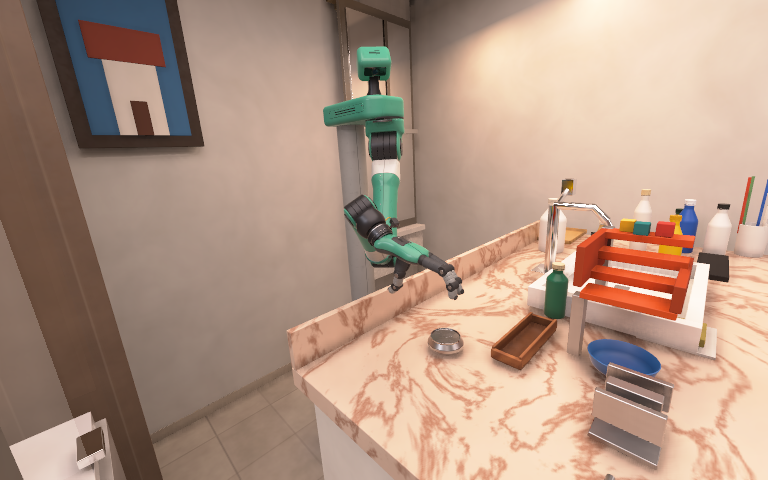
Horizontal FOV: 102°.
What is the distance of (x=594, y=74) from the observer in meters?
1.711

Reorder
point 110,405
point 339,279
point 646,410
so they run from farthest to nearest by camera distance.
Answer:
point 339,279, point 110,405, point 646,410

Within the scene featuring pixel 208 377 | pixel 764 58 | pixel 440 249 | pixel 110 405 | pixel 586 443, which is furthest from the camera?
pixel 440 249

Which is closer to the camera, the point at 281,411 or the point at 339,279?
the point at 281,411

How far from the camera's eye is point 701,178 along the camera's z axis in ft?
4.932

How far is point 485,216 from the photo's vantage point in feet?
7.740

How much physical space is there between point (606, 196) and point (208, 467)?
8.206ft

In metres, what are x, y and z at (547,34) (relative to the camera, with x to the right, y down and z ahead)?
(0.949, -1.193, 1.828)

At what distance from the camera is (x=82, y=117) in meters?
1.255

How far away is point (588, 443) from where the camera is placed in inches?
20.47

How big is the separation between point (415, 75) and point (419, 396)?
2516mm

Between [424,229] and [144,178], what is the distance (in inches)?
79.19

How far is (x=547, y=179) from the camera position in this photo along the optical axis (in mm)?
1995

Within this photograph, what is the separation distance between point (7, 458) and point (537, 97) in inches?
91.74

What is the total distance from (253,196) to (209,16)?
0.896 metres

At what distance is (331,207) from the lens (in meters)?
2.206

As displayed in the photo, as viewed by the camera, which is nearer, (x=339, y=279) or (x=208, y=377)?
(x=208, y=377)

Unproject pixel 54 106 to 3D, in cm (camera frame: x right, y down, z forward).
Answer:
(-129.3, -52.4, 123.6)

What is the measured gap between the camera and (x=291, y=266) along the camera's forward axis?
205.6 cm

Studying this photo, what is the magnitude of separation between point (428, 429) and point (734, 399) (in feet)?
1.903

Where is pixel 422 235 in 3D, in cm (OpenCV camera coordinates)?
(32.7, -3.8, 267.3)

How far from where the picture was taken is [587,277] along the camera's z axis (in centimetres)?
71.9

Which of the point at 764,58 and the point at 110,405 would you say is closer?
the point at 110,405
